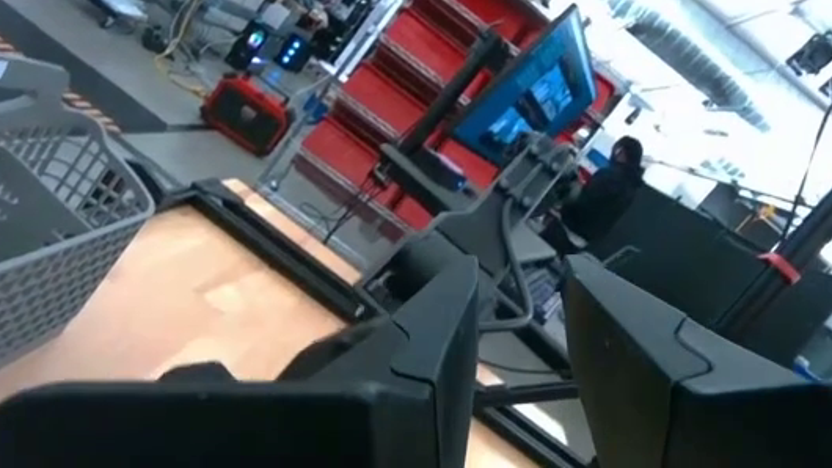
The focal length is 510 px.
[request] How far forward, along the gripper's axis, is the basket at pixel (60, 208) from the tips of the jaws (m)? Leave out the unit.
[reply] 0.268
[request] lateral offset of the basket from the end effector's fingertips. Give it in m.
[reply] 0.333 left
